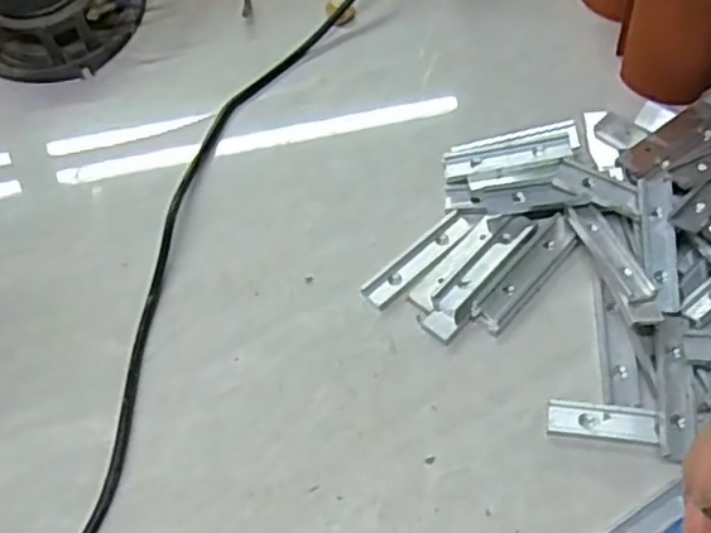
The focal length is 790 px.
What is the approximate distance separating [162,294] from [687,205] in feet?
1.03

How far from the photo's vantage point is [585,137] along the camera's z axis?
19.51 inches

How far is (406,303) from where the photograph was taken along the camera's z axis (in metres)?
0.46

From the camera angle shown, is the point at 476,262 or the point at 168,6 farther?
the point at 168,6

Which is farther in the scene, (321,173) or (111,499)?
(321,173)

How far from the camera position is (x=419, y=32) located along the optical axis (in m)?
0.58

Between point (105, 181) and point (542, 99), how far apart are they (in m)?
0.30

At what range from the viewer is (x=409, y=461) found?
16.13 inches

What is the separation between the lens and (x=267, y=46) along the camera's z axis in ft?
1.94

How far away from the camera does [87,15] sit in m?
0.60

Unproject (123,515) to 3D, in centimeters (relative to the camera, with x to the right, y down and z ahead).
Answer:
(-11.8, 12.8, 41.4)

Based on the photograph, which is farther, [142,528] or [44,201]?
[44,201]

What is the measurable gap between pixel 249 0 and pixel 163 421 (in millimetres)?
341

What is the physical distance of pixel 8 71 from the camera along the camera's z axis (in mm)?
600

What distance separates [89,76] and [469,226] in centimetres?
30.8

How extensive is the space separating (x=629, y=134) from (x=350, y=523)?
295 mm

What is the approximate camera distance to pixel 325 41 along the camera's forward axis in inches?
23.17

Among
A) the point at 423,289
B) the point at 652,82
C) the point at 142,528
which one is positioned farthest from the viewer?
the point at 652,82

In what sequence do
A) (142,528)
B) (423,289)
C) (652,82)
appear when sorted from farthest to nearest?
(652,82) > (423,289) > (142,528)

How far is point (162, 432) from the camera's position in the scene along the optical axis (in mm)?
435

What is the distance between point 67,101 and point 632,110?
0.39 metres

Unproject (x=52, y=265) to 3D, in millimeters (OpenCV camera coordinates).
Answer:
(-185, -1, 498)

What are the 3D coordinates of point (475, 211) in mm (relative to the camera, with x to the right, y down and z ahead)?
(75, -34, 482)
